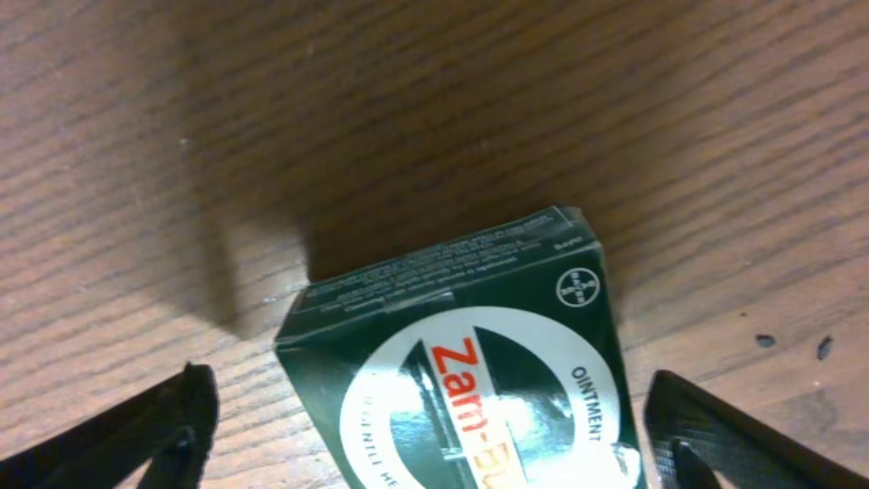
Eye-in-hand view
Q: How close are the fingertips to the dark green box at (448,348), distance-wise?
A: 0.9 inches
